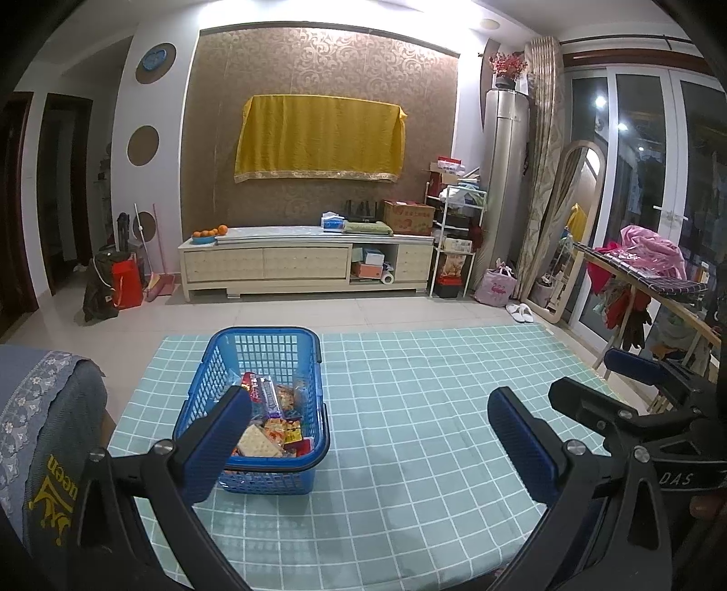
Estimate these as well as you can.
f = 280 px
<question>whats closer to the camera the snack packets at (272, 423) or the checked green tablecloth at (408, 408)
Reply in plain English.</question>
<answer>It looks like the snack packets is nearer.</answer>
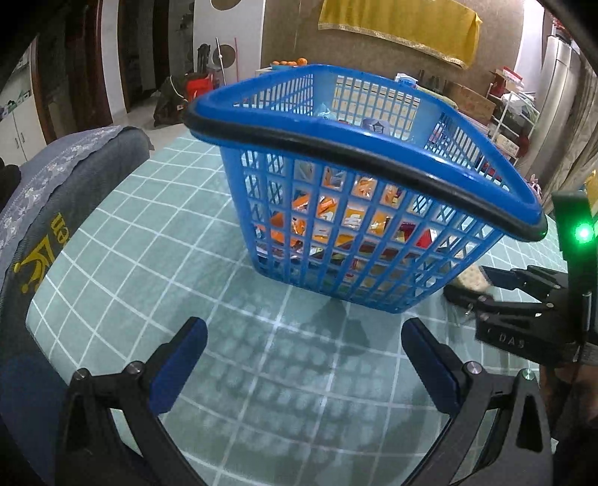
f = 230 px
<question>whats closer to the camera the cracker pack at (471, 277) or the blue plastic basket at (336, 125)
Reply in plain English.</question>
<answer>It looks like the blue plastic basket is nearer.</answer>
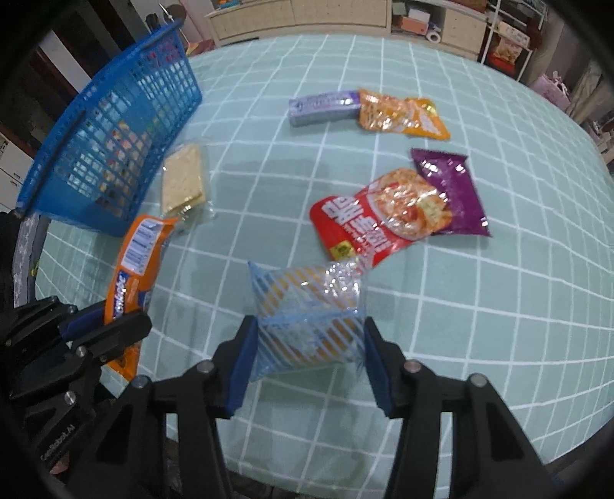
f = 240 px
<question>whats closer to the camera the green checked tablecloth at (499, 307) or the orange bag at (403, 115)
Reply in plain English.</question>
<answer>It looks like the green checked tablecloth is nearer.</answer>
